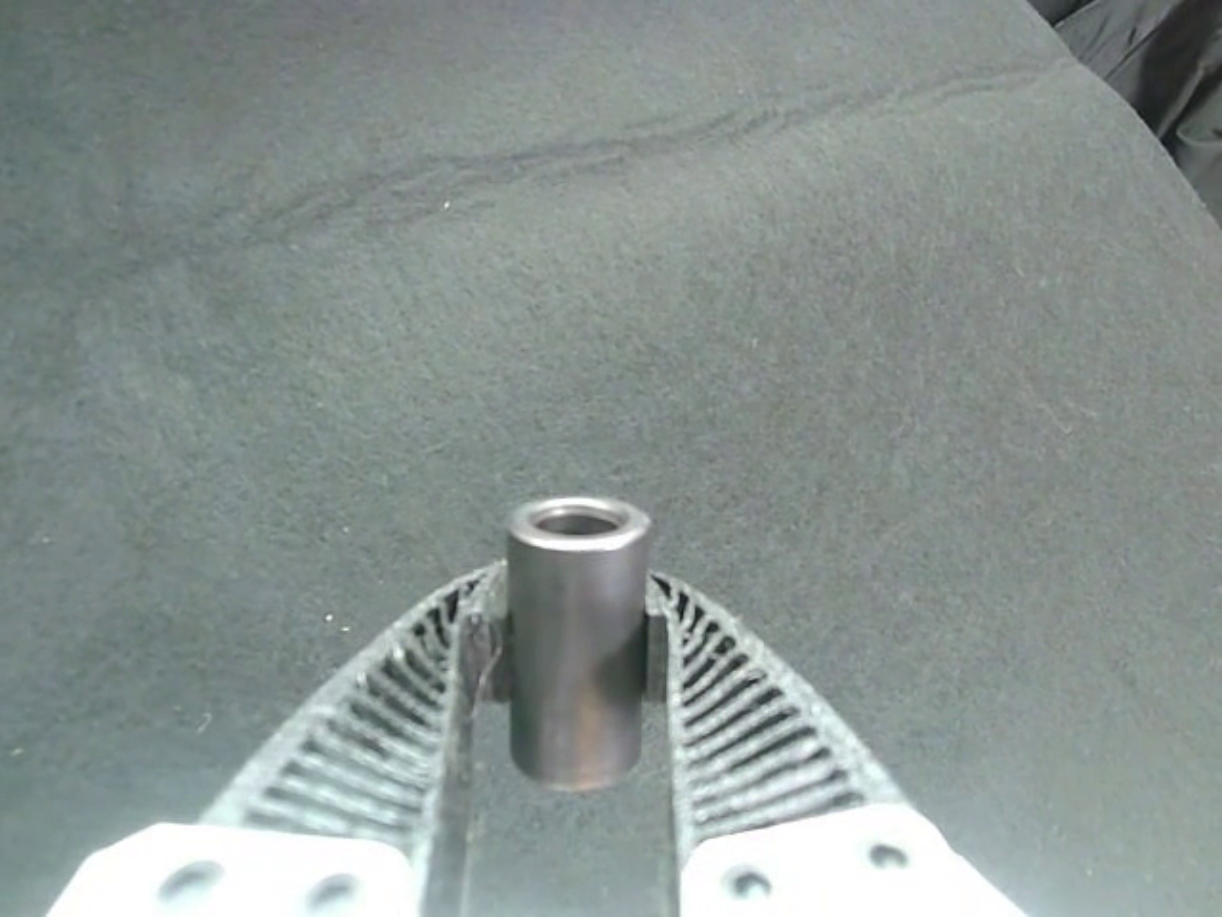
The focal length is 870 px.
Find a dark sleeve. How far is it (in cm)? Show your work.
Location: (575, 640)
Endpoints: (562, 790), (566, 497)
Size in the image = sqrt((566 - 562)^2 + (790 - 497)^2) = 293 px
Actual size ≈ 4.1 cm
Distance = focal length * actual size / size in the image = 870 * 4.1 / 293 = 12.2 cm
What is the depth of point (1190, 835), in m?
0.22
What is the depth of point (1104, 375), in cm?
29.4
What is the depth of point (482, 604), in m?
0.12
